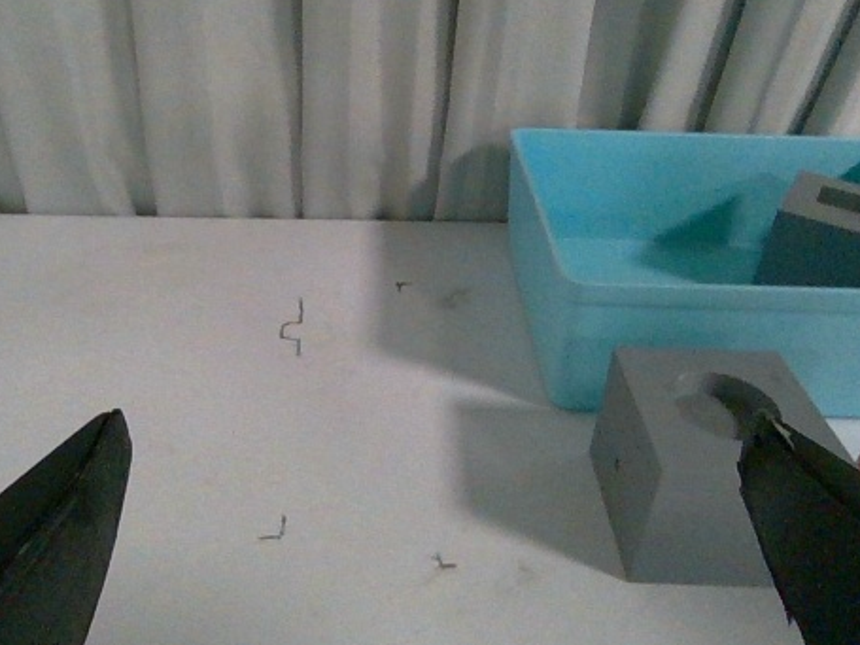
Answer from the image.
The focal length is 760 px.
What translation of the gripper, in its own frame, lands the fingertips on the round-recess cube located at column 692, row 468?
Right 0.143 meters, down 0.176 meters, forward 0.165 meters

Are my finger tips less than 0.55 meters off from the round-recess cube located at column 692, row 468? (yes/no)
Yes

